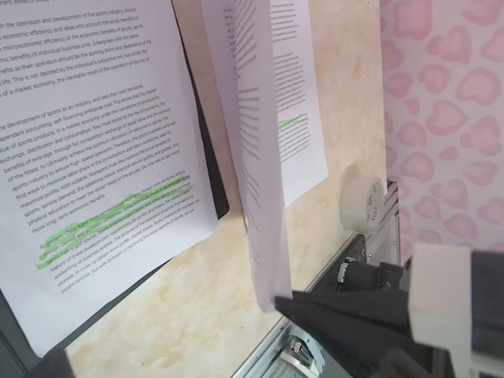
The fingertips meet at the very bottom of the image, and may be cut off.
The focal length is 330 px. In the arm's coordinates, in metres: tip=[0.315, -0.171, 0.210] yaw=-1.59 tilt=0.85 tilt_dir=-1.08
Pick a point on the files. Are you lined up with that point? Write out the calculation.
Files: pixel (52, 94)
Going straight down, the gripper lands at: (25, 240)
Gap right in the picture ≈ 0.022 m
Gap up in the picture ≈ 0.099 m
Picture right, in the arm's axes = (cos(yaw), sin(yaw)) = (cos(-1.59), sin(-1.59)) = (-0.019, -1.000)
Picture up, in the arm's axes = (-sin(yaw), cos(yaw)) = (1.000, -0.019)
Move = gap right × picture right + gap up × picture up = 0.022 × (-0.019, -1.000) + 0.099 × (1.000, -0.019) = (0.099, -0.024) m
Goal = tip + move = (0.315, -0.171) + (0.099, -0.024) = (0.414, -0.195) m
Distance to move = √(0.099² + (-0.024)²) = 0.102 m
Lined up (within 0.02 m)? 0.102 ≥ 0.02, so no
